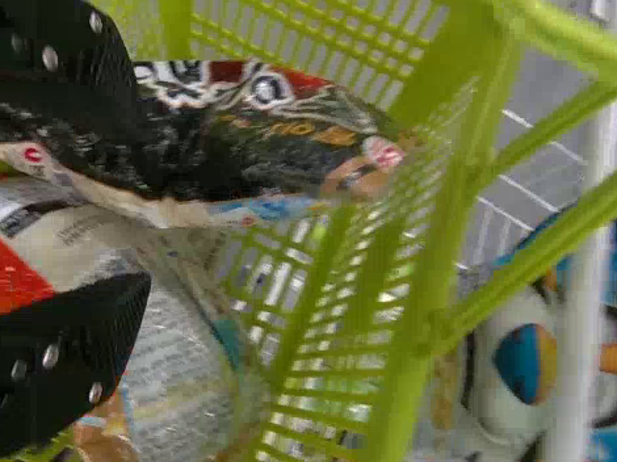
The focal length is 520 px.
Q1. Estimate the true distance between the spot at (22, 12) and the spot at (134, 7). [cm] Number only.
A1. 25.6

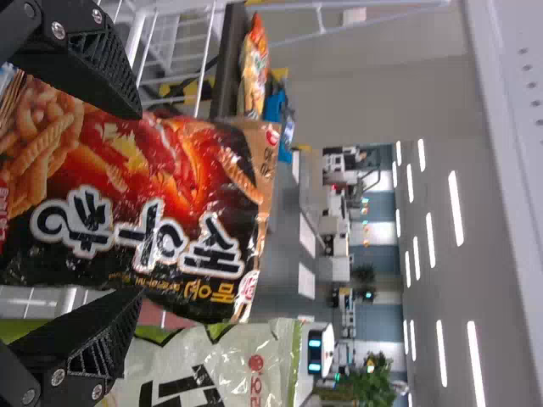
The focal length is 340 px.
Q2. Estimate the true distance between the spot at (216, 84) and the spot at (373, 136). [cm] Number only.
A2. 135.1

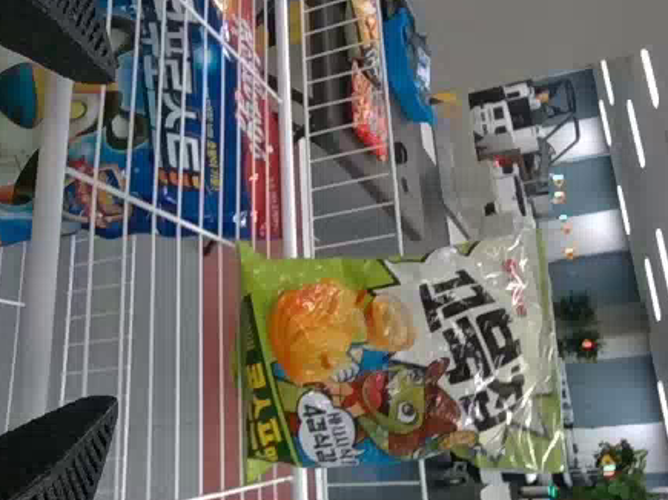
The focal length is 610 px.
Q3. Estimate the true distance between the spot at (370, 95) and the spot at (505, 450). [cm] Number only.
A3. 109.5

